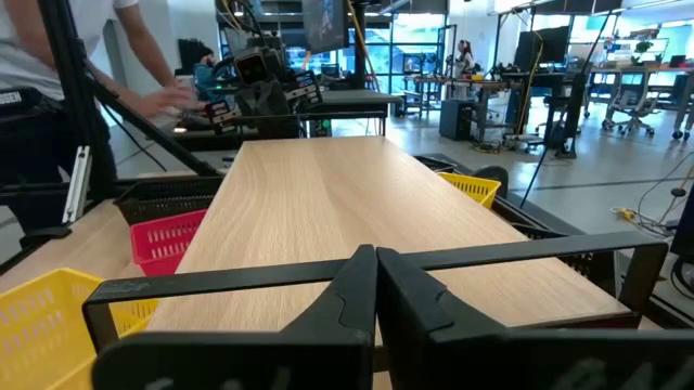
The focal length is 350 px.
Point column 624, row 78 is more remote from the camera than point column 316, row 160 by 4433 mm.
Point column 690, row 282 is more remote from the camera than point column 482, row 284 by 1675 mm.
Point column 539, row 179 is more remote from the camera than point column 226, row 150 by 2434 mm.
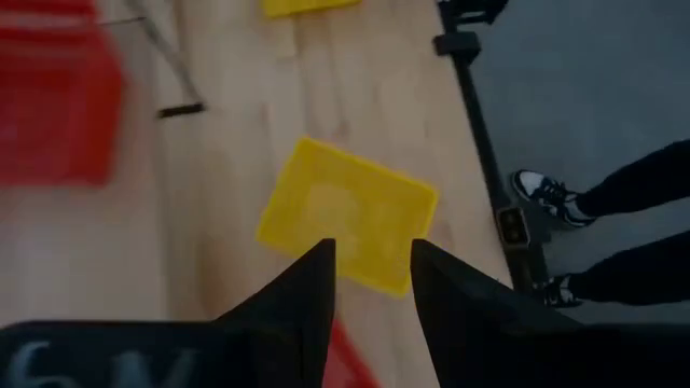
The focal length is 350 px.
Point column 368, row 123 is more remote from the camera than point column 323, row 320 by 342 mm.
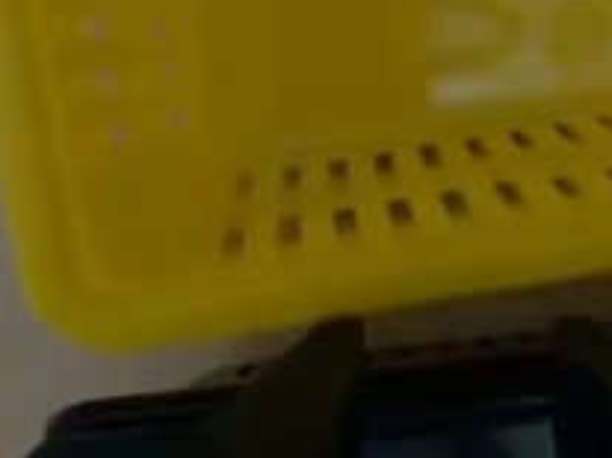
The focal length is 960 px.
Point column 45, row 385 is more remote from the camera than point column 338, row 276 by 224 mm.
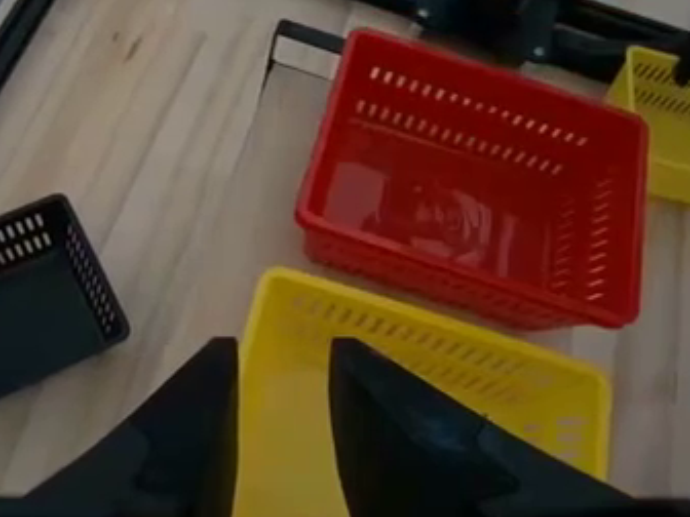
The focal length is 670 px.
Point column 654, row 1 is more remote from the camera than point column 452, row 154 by 326 mm.
